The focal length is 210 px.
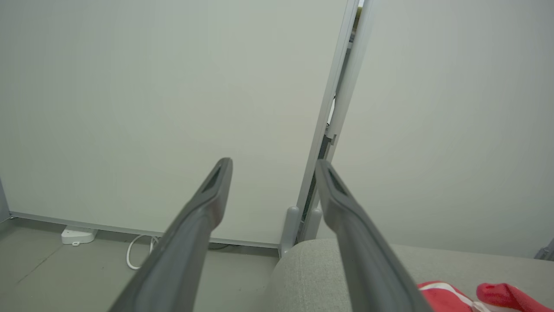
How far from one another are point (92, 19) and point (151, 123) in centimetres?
27.6

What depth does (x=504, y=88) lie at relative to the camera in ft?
1.939

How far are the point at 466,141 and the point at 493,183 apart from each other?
0.226 meters

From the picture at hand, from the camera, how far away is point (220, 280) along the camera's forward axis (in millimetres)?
665

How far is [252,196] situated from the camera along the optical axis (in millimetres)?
678

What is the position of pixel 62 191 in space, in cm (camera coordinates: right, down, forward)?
(-66.1, 11.4, 62.7)

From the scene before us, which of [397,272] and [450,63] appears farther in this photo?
[450,63]

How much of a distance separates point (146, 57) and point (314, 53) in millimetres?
425

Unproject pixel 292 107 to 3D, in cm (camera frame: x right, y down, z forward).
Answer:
(4.6, -13.1, 58.7)

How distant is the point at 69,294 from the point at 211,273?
38.0 cm

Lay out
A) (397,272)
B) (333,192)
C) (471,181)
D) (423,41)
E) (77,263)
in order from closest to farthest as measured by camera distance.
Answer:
(397,272) < (333,192) < (423,41) < (77,263) < (471,181)

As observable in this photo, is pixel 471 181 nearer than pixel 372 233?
No

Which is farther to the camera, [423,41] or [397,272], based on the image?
[423,41]

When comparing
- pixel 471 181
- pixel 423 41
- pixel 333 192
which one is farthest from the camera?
pixel 471 181

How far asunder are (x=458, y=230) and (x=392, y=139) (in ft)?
1.641

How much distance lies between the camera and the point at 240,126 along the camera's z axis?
0.597m

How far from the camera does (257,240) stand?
739mm

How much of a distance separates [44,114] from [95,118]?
0.469 ft

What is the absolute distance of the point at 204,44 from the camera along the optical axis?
1.706 feet

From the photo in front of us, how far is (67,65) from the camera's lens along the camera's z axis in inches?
20.19

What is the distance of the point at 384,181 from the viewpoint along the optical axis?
684 mm

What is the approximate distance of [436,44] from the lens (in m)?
0.543

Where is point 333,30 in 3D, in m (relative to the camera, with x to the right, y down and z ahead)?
(0.144, -0.311, 0.526)
